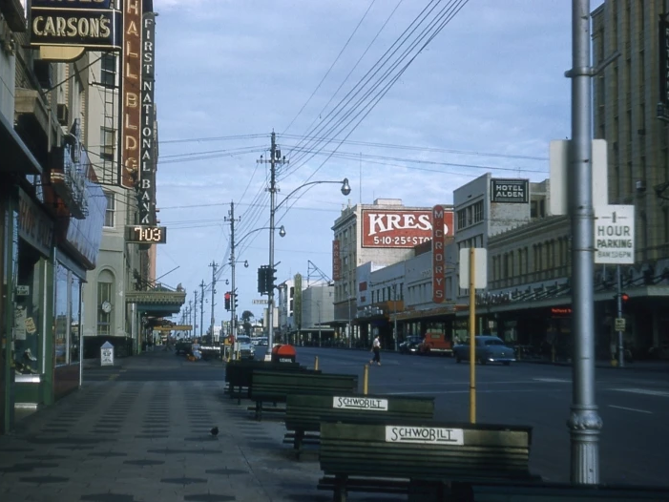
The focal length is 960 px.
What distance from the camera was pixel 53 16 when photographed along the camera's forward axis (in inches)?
583

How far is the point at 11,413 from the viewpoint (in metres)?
15.3

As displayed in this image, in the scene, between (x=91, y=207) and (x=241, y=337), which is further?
(x=241, y=337)

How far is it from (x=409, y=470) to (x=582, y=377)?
6.04 ft

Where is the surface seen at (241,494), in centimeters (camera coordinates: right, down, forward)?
(-97, 256, 1003)

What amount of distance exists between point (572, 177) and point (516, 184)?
72358 mm

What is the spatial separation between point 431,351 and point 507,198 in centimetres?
1461

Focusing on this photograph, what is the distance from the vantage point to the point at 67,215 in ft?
68.4

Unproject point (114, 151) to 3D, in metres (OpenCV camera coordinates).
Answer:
(-9.42, -4.26, 40.76)

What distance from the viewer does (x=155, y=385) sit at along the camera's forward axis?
30884 millimetres

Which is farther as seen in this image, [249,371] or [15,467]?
[249,371]

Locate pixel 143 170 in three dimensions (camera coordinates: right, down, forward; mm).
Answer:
(-7716, -3260, 38585)

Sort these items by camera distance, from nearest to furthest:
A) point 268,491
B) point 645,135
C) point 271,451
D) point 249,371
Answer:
point 268,491 → point 271,451 → point 249,371 → point 645,135

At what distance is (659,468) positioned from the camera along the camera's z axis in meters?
13.1

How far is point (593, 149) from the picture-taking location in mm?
8076

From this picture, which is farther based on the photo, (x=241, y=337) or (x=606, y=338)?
(x=241, y=337)

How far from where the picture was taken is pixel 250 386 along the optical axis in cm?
1875

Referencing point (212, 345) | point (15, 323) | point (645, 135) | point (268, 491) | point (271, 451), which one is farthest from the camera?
point (212, 345)

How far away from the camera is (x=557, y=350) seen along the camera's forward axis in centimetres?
6117

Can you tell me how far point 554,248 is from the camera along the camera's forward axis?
218 ft

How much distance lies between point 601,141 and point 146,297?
171 ft

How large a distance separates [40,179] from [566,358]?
45916mm

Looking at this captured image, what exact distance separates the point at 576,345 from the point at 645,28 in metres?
50.1
